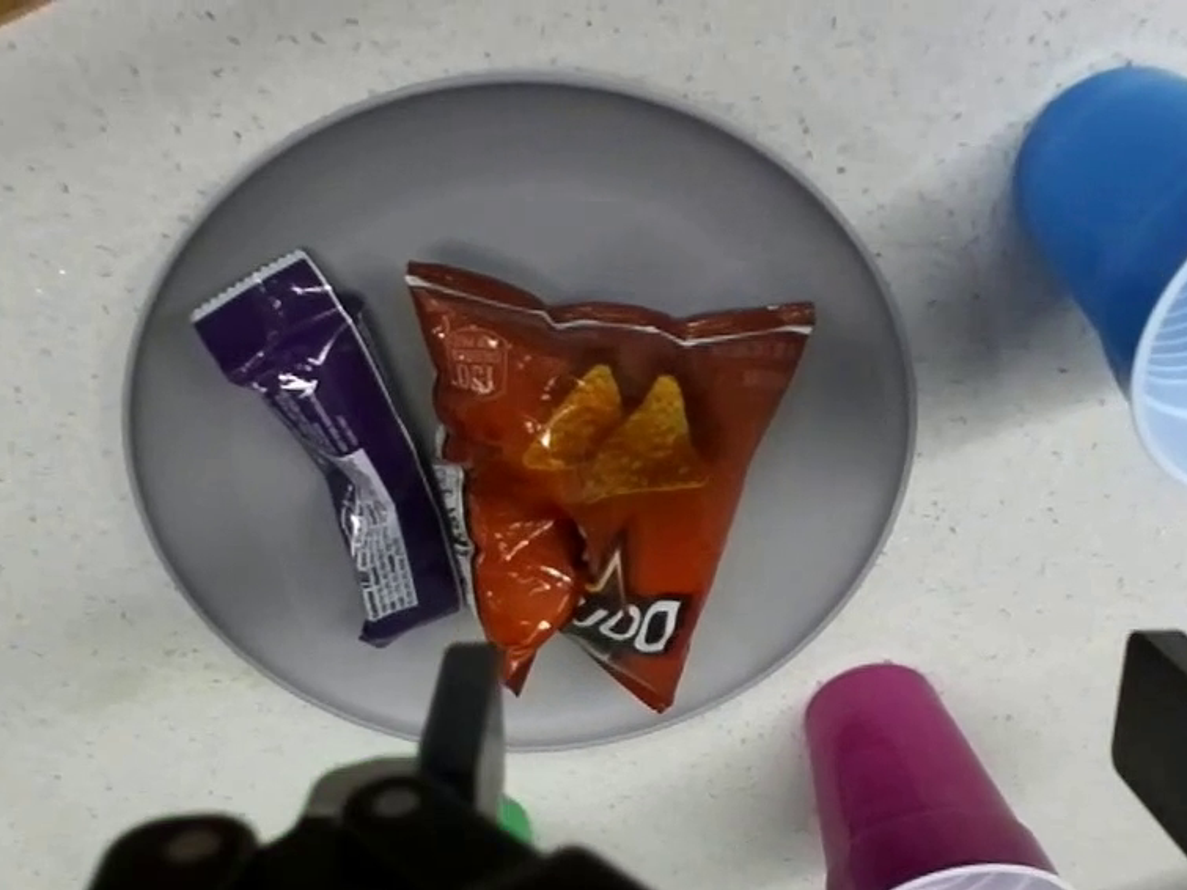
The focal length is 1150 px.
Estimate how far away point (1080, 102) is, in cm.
33.3
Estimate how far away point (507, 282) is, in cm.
36.3
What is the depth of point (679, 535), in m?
0.369
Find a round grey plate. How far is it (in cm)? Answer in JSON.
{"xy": [554, 183], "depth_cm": 34.6}
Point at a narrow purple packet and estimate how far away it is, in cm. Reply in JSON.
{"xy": [280, 332], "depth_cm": 34.3}
